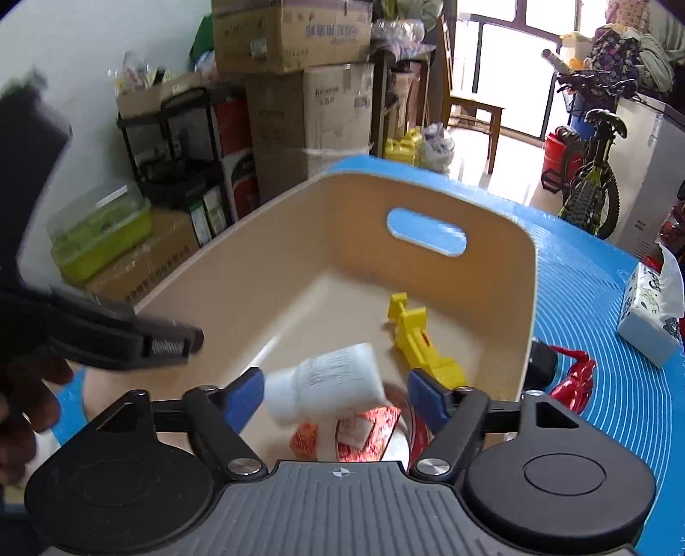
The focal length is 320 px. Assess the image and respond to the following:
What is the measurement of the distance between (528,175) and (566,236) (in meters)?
1.701

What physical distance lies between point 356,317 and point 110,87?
1.155 meters

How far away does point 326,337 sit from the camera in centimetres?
29.6

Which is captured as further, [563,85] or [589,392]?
[563,85]

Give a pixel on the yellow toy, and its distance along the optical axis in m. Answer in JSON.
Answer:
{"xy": [424, 347], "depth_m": 0.248}

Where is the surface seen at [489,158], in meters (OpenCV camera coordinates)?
(0.891, -0.858, 1.625)

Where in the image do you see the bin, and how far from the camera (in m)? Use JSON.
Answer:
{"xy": [527, 300], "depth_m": 0.180}

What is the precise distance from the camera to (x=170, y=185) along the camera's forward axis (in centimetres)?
88.1

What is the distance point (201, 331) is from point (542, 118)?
3236 mm

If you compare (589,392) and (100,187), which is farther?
(100,187)

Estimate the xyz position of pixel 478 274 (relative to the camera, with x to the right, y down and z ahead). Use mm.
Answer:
(126, -25, 274)

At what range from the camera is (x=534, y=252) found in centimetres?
20.3

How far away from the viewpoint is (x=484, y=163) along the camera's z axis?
5.818ft

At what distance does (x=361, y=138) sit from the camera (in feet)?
3.559

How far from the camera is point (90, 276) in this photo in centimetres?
68.0

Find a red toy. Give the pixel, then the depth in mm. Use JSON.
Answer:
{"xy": [574, 377], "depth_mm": 228}

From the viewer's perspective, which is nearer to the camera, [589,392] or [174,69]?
[589,392]

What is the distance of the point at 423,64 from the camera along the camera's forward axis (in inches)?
54.23

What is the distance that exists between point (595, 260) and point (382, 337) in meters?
0.398

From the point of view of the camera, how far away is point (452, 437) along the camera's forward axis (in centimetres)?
6.8

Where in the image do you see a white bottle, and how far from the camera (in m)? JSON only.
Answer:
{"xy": [330, 381], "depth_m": 0.159}

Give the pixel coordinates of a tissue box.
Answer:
[651,308]
